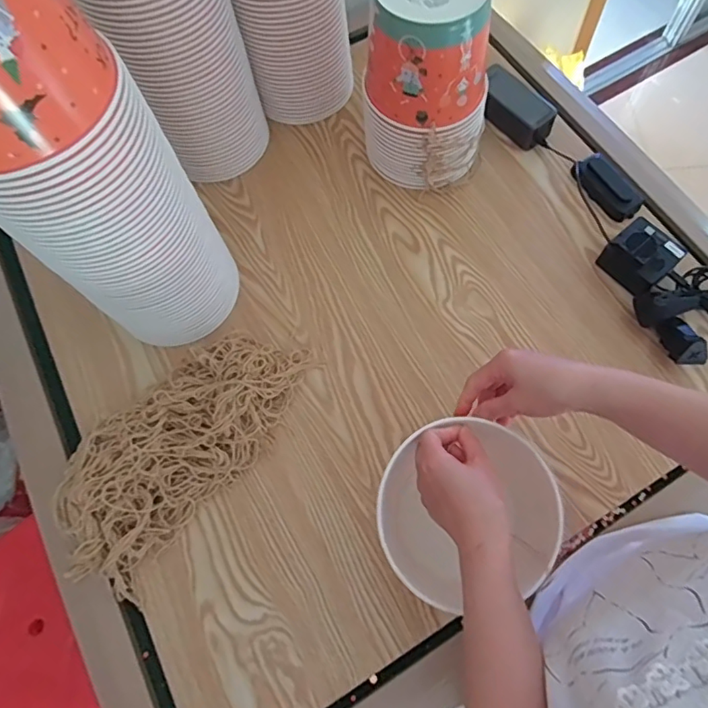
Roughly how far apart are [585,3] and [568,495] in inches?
53.91

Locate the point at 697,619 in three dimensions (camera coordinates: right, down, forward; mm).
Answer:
(193, 149, 292)

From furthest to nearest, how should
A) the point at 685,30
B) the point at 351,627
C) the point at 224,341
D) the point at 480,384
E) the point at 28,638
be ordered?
the point at 685,30
the point at 28,638
the point at 224,341
the point at 351,627
the point at 480,384

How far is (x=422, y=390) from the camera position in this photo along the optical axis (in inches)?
25.32

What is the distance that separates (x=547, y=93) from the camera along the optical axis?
0.785m

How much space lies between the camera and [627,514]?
598 millimetres

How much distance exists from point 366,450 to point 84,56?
459 mm

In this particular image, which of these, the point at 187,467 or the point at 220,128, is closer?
the point at 187,467

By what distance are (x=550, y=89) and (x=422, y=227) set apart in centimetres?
34.4

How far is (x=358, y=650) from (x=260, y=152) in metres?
0.654

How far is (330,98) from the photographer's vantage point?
0.767 m

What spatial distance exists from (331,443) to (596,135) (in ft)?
1.971

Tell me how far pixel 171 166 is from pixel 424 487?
15.53 inches

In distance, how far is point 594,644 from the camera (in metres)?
0.344

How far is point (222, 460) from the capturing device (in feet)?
1.936

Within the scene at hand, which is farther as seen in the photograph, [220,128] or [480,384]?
[220,128]

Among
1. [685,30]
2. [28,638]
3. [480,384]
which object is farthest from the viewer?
[685,30]

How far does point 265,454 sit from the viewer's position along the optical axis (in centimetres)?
62.7

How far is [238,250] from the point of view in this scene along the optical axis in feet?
2.391

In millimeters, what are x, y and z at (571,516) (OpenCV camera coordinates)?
(245, 181, 584)

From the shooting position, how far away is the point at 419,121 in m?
0.622

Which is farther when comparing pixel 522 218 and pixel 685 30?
pixel 685 30

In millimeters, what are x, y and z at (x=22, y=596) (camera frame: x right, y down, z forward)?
(-447, 326, 758)
